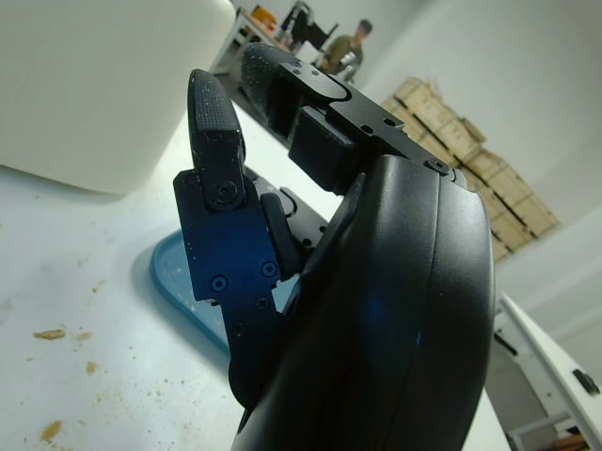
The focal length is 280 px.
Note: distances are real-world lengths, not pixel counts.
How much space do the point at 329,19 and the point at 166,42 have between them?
2.799m

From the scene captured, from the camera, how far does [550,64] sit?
2.356 metres

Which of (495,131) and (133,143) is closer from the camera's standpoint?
(133,143)

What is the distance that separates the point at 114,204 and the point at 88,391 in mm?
123

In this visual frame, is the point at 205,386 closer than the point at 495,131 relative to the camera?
Yes

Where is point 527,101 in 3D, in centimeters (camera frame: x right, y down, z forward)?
(207.7, -107.4, 247.5)

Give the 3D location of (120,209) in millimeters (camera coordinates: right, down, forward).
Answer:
(-126, -10, 207)

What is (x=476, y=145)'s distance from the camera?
2497 mm

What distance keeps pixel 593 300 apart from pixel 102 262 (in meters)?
3.469

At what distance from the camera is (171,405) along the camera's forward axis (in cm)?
15.0

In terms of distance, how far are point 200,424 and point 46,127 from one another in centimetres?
19.3

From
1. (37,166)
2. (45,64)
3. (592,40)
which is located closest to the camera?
(45,64)

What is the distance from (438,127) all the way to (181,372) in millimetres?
2832

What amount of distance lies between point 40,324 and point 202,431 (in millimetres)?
99

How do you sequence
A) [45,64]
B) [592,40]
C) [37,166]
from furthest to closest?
[592,40] > [37,166] > [45,64]

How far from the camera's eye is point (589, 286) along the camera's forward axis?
235.8cm

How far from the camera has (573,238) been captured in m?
2.508

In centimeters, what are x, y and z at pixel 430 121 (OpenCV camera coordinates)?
(120.0, -87.8, 247.2)

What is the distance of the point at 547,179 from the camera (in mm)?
2673

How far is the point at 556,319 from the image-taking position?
2.455m

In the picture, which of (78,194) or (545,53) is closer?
(78,194)

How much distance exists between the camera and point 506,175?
2411 millimetres

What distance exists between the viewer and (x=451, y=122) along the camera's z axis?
245.5 centimetres
